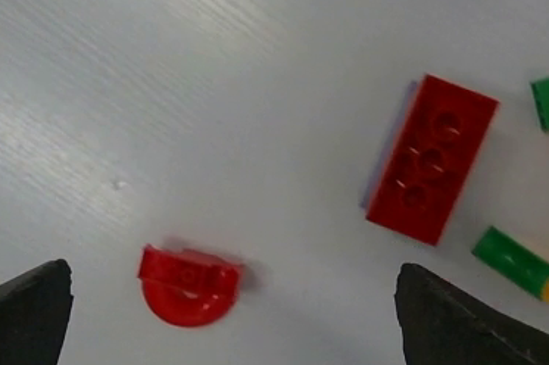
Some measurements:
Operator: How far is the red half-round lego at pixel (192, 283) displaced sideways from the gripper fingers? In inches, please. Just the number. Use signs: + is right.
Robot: -0.9
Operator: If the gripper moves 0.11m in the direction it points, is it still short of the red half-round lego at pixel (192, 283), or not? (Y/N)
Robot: N
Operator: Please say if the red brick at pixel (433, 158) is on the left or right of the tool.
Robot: right
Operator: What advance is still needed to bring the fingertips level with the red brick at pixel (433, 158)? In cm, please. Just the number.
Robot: 8.4
